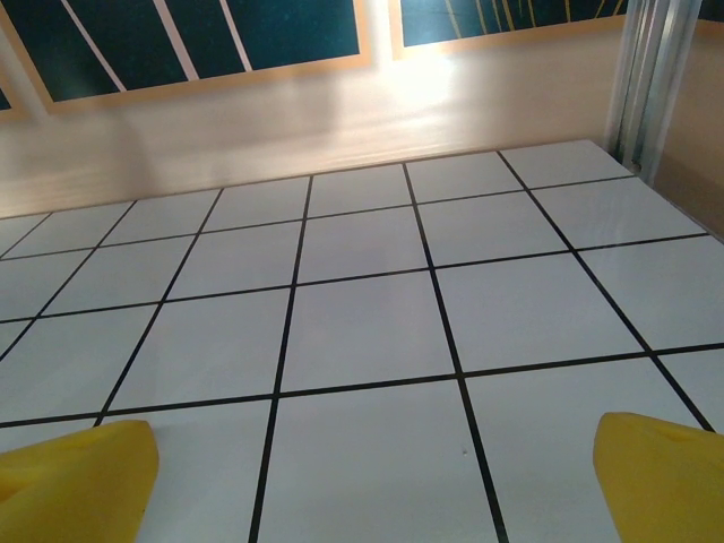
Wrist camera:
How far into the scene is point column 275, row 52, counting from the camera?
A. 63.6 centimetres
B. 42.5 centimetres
B. 42.5 centimetres
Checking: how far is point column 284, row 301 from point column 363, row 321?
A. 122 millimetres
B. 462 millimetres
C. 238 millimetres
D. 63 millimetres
D. 63 millimetres
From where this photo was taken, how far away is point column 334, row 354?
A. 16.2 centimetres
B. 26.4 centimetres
B. 26.4 centimetres
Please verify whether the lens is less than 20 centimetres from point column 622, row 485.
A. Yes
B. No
A. Yes
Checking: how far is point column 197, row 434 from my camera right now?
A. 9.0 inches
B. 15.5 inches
A. 9.0 inches
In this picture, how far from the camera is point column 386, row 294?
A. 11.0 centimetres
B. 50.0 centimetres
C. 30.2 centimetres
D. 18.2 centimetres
C. 30.2 centimetres
